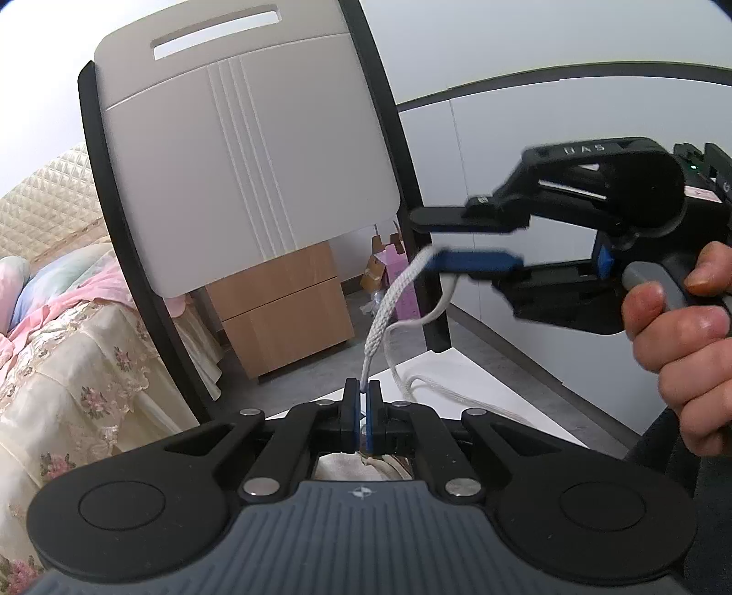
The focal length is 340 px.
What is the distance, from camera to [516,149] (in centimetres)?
58.7

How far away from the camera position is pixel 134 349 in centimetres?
58.1

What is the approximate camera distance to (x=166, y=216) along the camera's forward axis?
30.5cm

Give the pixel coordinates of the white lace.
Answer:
(375, 333)

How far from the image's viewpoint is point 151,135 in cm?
27.5

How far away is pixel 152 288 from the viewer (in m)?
0.320

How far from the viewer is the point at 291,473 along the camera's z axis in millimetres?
64

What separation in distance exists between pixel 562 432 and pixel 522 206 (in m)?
0.235

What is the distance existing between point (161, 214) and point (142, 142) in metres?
0.085

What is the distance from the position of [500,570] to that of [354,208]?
1.181 ft

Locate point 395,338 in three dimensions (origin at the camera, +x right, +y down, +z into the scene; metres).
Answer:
(0.123, 0.110, 1.212)

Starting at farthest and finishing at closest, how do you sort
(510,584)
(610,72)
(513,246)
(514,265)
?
(513,246) > (610,72) > (514,265) > (510,584)

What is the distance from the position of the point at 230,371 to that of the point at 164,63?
1127mm

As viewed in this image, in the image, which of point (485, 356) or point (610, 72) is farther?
point (485, 356)

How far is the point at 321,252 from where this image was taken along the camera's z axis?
1.037 metres

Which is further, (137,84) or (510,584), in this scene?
(137,84)

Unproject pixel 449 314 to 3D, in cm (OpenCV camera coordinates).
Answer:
(32.3, 2.8, 123.2)

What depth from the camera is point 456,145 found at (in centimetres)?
76.4
